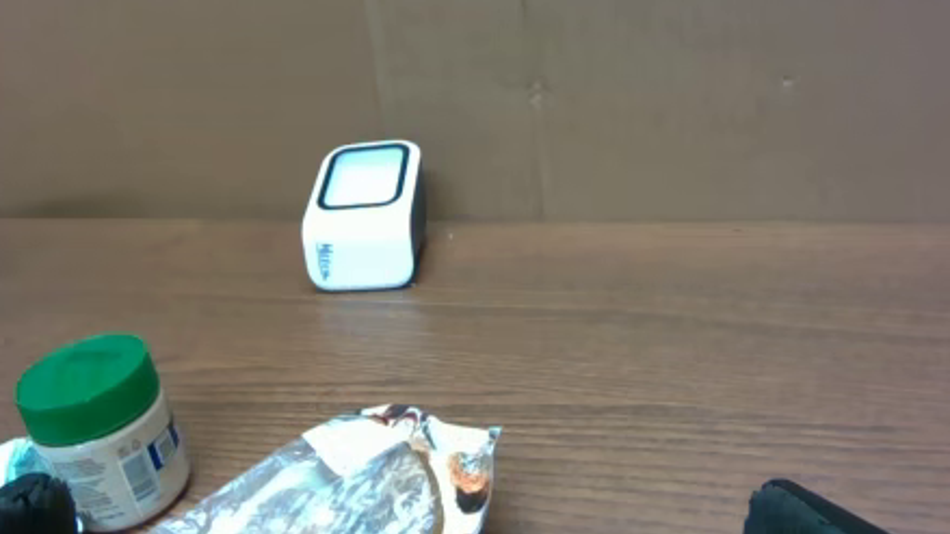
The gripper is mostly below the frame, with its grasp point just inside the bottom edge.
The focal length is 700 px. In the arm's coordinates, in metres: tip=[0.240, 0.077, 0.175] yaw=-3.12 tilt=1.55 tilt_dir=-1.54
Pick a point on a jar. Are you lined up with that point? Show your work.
Jar: at (89, 398)
Going straight down, the gripper lands: below the picture
Error right in the picture ~ -0.171 m
Error up in the picture ~ 0.194 m
Picture right, in the arm's axes = (cos(yaw), sin(yaw)) = (cos(-3.12), sin(-3.12)) = (-1.000, -0.022)
Picture up, in the arm's axes = (-sin(yaw), cos(yaw)) = (0.022, -1.000)
Move = error right * picture right + error up * picture up = -0.171 * (-1.000, -0.022) + 0.194 * (0.022, -1.000) = (0.175, -0.190) m
Goal = tip + move = (0.240, 0.077) + (0.175, -0.190) = (0.415, -0.113) m
Distance to move = sqrt(0.175**2 + (-0.190)**2) = 0.258 m
Lined up (within 0.02 m)? 0.258 >= 0.02, so no
